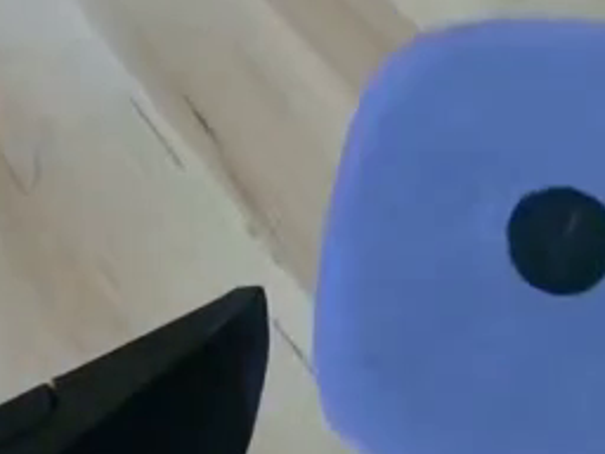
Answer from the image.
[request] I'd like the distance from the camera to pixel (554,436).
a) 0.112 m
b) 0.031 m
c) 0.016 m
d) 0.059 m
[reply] a) 0.112 m
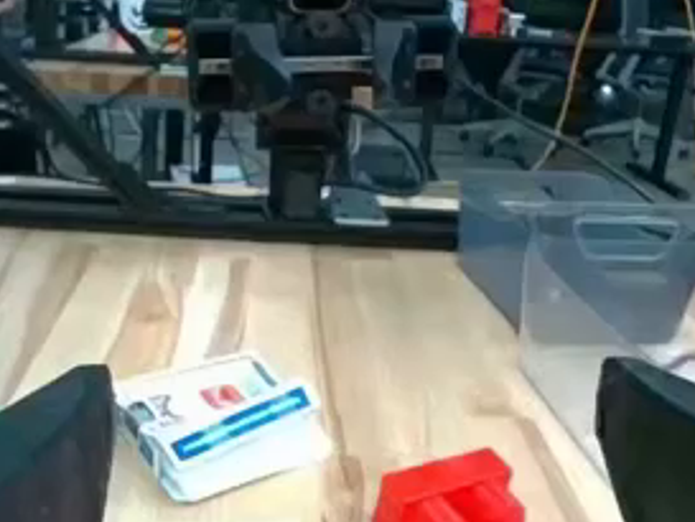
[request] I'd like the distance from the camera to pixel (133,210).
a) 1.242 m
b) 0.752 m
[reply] b) 0.752 m
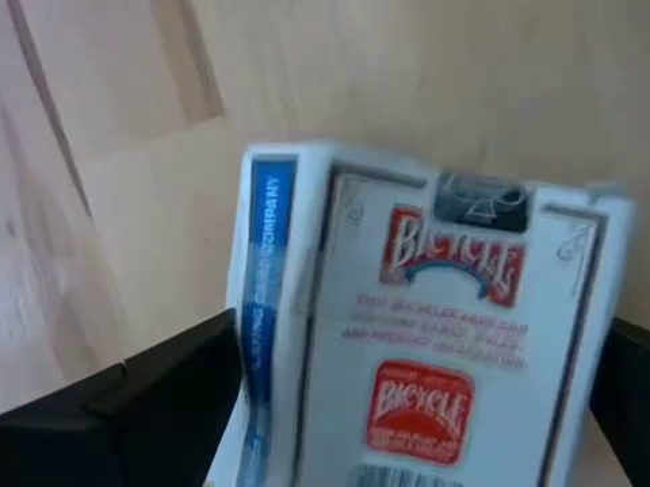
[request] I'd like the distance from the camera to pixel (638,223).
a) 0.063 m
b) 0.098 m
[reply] b) 0.098 m
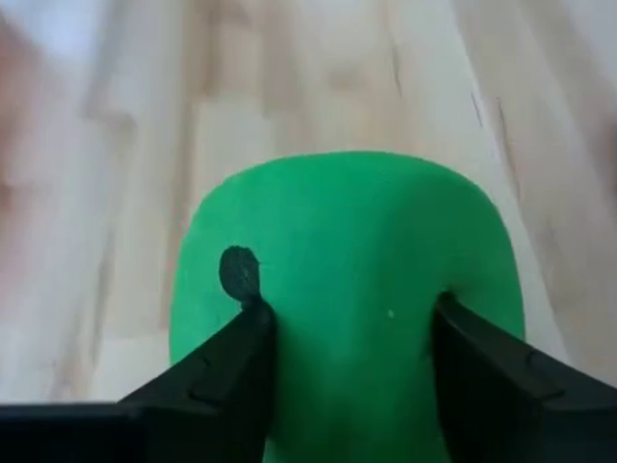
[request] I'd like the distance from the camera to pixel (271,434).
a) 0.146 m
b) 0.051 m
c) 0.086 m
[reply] c) 0.086 m
